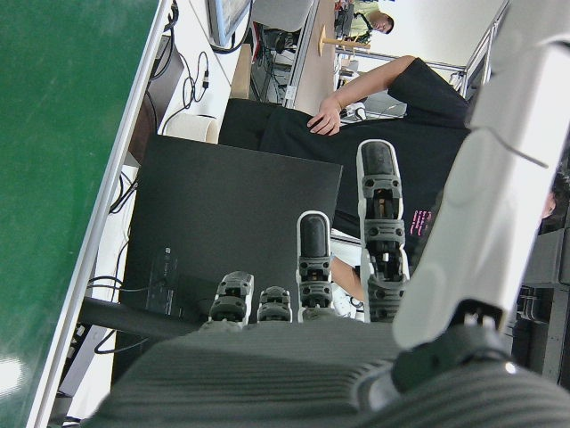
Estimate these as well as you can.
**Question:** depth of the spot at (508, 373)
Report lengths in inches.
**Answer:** roughly 2.4 in

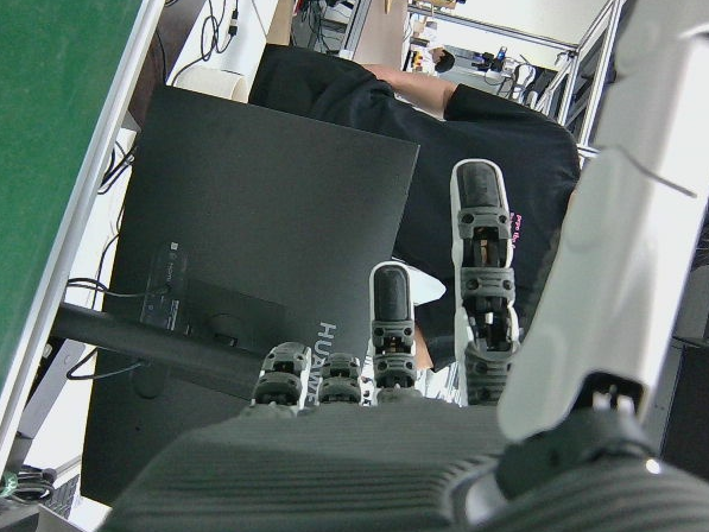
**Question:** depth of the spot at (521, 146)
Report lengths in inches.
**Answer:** roughly 45.9 in

